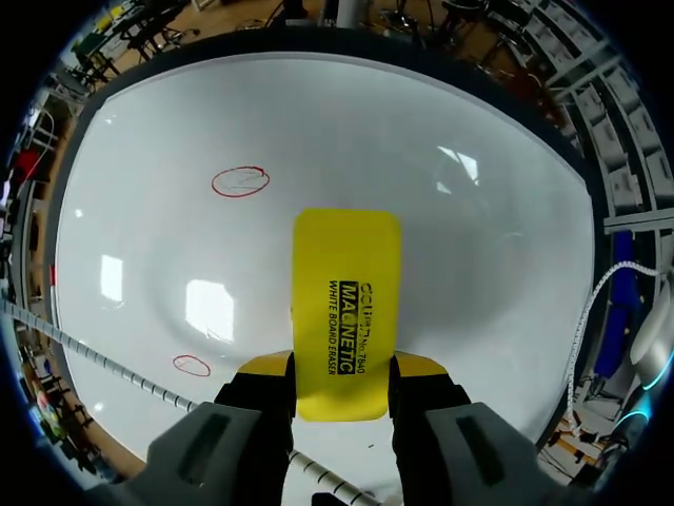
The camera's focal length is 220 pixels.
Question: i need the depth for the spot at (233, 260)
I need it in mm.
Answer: Looks like 145 millimetres.

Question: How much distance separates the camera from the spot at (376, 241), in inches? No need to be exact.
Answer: Its depth is about 4 inches.

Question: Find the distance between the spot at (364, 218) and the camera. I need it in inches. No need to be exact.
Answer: It's roughly 4 inches from the lens.

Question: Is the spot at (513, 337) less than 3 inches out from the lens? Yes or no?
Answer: no

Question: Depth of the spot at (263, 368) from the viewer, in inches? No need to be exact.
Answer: That's 3 inches.

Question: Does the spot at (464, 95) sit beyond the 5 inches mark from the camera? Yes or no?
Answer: yes

